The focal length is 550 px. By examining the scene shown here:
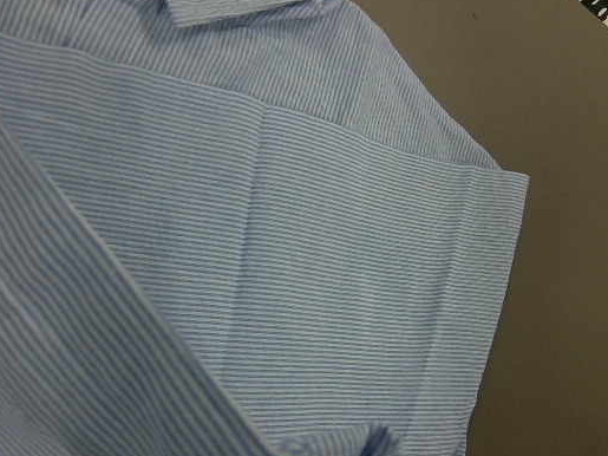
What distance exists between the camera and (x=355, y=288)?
29.6 cm

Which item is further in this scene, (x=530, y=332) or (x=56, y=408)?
(x=530, y=332)

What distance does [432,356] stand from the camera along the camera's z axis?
0.31 m

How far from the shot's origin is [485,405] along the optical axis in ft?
1.11

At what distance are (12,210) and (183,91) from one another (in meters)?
0.12

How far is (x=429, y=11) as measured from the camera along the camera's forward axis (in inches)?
14.21

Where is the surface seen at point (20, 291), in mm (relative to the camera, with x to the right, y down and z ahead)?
(-81, 18, 159)

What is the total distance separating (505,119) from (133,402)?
1.061 feet

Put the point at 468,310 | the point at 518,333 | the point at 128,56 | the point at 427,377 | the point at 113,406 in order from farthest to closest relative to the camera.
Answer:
the point at 518,333 → the point at 468,310 → the point at 427,377 → the point at 128,56 → the point at 113,406

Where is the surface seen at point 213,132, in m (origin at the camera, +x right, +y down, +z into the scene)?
(-0.043, -0.045, 0.266)

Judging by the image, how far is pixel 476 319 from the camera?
32.5 cm

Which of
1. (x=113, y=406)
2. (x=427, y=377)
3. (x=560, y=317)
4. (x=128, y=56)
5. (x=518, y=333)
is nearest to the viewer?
(x=113, y=406)

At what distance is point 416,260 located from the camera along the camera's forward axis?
31.9 centimetres

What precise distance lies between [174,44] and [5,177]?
0.12 metres

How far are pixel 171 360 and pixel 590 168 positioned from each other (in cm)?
39.1

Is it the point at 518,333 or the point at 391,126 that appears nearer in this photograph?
the point at 391,126

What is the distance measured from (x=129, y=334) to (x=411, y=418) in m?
0.19

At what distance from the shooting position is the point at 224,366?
248 mm

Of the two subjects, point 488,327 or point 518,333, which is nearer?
point 488,327

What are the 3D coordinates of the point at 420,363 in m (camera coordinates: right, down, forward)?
(0.066, 0.076, 0.303)

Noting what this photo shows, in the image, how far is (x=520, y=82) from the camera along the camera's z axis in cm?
39.9

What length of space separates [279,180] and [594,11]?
45.0cm

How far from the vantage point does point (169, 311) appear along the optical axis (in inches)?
9.50
